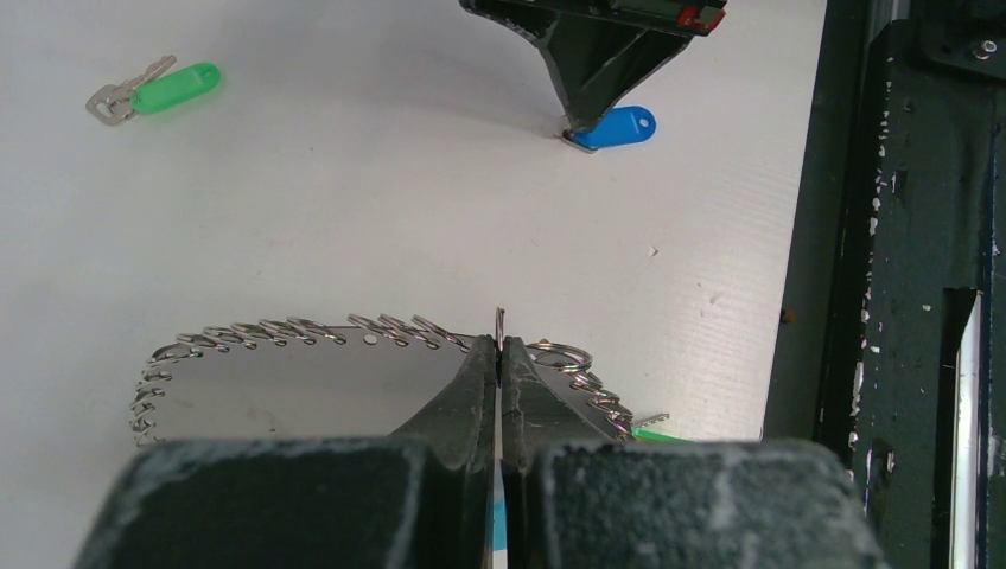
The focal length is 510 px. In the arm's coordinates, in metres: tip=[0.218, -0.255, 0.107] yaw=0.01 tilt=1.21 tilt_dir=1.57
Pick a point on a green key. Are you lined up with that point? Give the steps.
Green key: pixel (193, 80)
Spot straight below the gripper: (497, 390)
Error right in the picture ≈ -0.168 m
Error up in the picture ≈ 0.168 m
Picture right, in the arm's axes = (cos(yaw), sin(yaw)) = (cos(0.01), sin(0.01)) = (1.000, 0.010)
Picture up, in the arm's axes = (-sin(yaw), cos(yaw)) = (-0.010, 1.000)
Move = error right * picture right + error up * picture up = -0.168 * (1.000, 0.010) + 0.168 * (-0.010, 1.000) = (-0.170, 0.166) m
New position = tip + move = (0.218, -0.255) + (-0.170, 0.166) = (0.048, -0.089) m
Length of the move = sqrt((-0.170)^2 + 0.166^2) = 0.238 m
Lined up (within 0.02 m)? 0.238 >= 0.02, so no
